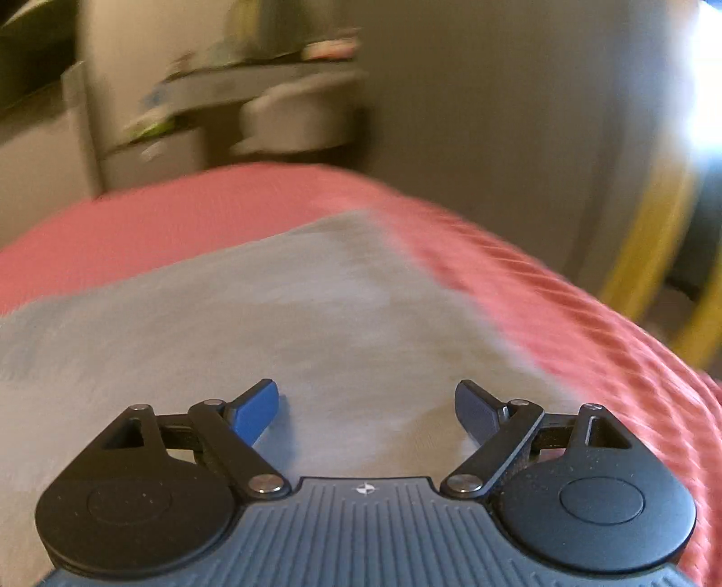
From this vantage point, how far off is the bedspread at (563, 316)?
26.0cm

Okay, how far behind the spot at (486, 70) does the spot at (468, 205) sit?
25.9cm

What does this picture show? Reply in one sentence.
A gripper with two dark fingers and blue tips points toward a grey cloth lying on a red quilted cover, with blurry furniture in the background.

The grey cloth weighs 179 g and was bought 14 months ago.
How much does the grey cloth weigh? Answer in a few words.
179 g

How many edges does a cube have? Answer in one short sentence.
A cube has twelve edges.

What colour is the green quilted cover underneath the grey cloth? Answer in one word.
Red

Which lies at a shorter distance from the camera: the spot at (540, 179) or the spot at (144, 175)?
the spot at (540, 179)

